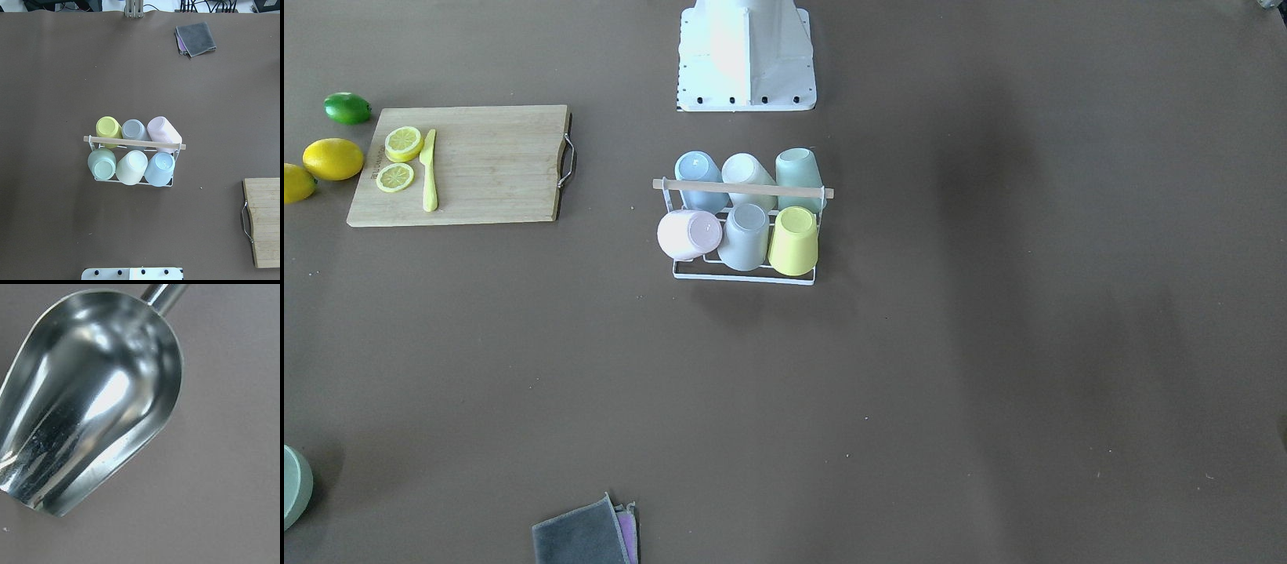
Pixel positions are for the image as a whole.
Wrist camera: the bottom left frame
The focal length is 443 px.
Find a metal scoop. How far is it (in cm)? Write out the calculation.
Position in the image: (79, 433)
Opposite edges: (37, 320), (179, 391)
Size in the image = √((179 − 37)² + (391 − 320)²) = 159 px
Real size ≈ 9.3 cm
Depth = focal length × real size / size in the image = 443 × 9.3 / 159 = 25.9 cm
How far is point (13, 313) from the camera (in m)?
0.290
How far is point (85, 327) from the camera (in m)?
0.263
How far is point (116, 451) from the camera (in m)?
0.279
